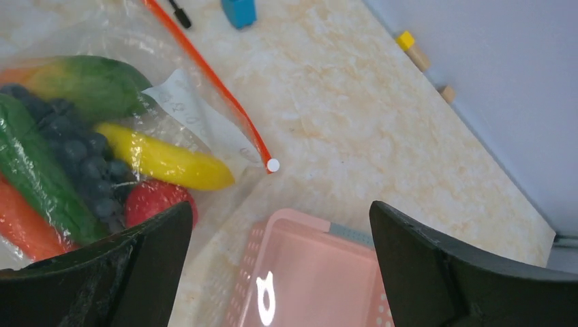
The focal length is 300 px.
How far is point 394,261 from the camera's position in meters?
0.12

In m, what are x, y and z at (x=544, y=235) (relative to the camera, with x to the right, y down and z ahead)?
(0.519, 0.142, 0.591)

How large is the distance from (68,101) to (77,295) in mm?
234

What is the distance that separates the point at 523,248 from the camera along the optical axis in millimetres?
556

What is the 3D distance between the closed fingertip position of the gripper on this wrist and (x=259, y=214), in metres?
0.22

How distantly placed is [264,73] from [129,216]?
24.1cm

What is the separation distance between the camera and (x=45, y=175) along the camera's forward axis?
0.21m

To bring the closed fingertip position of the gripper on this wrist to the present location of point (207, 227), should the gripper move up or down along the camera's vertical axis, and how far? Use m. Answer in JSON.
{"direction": "down", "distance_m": 0.050}

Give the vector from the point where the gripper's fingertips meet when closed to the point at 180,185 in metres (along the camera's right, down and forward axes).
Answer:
(-0.097, -0.002, 0.125)

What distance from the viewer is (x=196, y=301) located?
316 millimetres

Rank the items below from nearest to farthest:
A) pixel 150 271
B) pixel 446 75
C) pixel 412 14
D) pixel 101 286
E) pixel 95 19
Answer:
pixel 101 286, pixel 150 271, pixel 95 19, pixel 412 14, pixel 446 75

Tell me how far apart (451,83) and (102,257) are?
60.7 cm

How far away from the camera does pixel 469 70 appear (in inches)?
19.89

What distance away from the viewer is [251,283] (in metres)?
0.27

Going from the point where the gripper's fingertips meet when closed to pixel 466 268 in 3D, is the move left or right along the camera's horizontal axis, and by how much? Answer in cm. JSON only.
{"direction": "right", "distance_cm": 4.7}

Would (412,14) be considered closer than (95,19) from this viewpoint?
No

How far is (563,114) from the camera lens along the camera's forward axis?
46.3 cm

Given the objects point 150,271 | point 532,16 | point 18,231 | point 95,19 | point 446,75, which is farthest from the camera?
point 446,75

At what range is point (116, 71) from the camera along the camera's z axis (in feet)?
0.88

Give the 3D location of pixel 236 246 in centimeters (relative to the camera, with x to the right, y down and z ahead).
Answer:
(-6.2, 9.4, 34.3)

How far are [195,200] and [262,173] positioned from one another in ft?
0.28

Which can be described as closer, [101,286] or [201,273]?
[101,286]

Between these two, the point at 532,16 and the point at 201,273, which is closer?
the point at 201,273

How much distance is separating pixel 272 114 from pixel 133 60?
0.562 feet

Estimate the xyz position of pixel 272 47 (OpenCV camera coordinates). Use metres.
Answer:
(-0.022, -0.163, 0.406)

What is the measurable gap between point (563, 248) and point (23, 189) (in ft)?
2.89

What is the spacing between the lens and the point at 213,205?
33.9cm
